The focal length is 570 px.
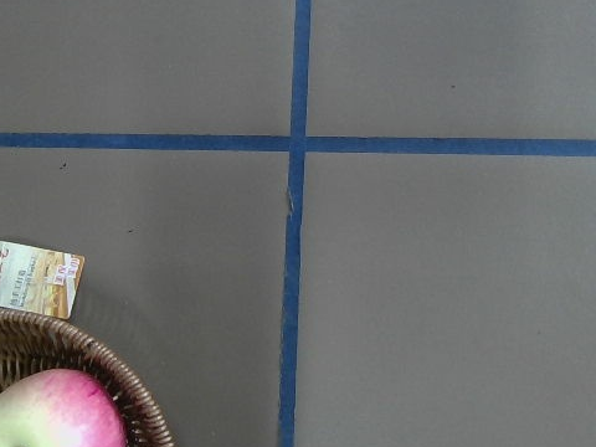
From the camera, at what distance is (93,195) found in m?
0.378

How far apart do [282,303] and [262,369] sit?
44mm

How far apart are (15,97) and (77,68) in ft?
0.158

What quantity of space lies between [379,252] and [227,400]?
0.440 feet

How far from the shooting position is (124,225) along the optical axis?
14.76 inches

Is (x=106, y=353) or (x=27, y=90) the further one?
(x=27, y=90)

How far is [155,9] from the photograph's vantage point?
376 millimetres

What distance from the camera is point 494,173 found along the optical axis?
1.158 feet

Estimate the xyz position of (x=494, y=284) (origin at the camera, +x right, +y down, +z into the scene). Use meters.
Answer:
(0.119, 0.037, 0.352)

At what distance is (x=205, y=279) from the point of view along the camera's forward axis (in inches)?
14.52

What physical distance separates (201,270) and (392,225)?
0.125 meters

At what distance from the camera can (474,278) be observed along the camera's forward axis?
0.353 metres

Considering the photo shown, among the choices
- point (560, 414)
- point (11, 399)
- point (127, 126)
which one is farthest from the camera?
point (127, 126)

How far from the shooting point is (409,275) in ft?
1.171

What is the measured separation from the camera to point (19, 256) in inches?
14.72

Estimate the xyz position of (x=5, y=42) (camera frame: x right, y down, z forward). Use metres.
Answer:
(-0.201, -0.124, 0.386)

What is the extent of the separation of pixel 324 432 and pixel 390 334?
74 millimetres

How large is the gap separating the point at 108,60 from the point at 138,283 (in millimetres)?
151

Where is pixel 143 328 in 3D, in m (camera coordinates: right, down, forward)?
(-0.101, 0.068, 0.372)

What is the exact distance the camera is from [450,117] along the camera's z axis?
0.357 m

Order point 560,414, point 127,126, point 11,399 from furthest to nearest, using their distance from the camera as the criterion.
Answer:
point 127,126 > point 560,414 > point 11,399

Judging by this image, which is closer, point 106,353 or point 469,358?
point 106,353
